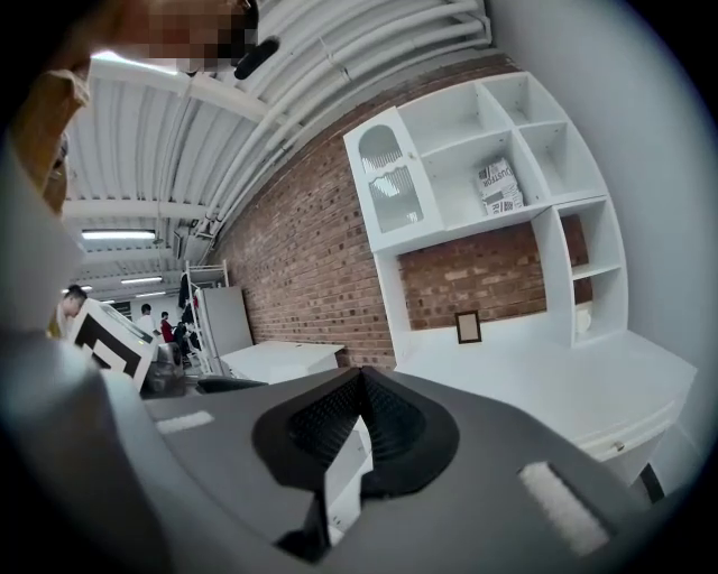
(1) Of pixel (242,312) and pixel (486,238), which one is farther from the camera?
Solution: Pixel (242,312).
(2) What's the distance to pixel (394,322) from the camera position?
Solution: Approx. 702 mm.
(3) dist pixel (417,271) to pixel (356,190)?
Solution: Approx. 672 mm.
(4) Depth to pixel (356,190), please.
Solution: Approx. 1045 mm.
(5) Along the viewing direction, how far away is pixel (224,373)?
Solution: Approx. 1528 mm.
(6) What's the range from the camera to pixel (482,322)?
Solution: Approx. 730 mm.
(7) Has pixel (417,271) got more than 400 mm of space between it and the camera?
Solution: Yes.
